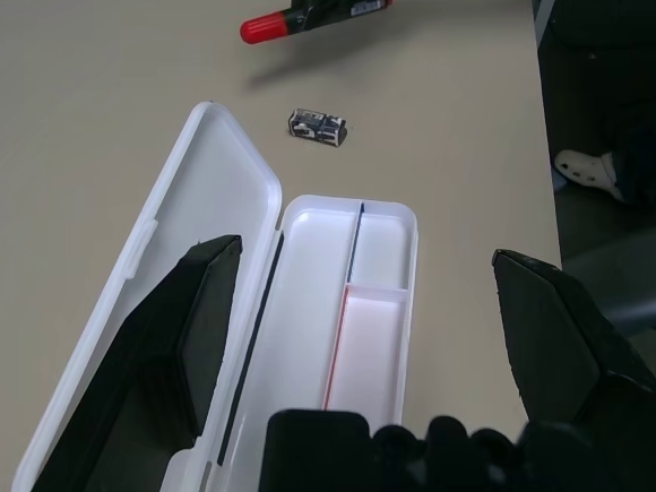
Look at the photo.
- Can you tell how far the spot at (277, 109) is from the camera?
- Maybe 36.9 cm.
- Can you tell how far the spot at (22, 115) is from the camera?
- Maybe 40.1 cm.
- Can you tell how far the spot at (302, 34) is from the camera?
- Maybe 42.5 cm.
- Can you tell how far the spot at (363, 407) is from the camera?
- Maybe 23.1 cm.
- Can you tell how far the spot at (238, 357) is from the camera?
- Maybe 24.2 cm.
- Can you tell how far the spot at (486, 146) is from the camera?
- Maybe 32.9 cm.
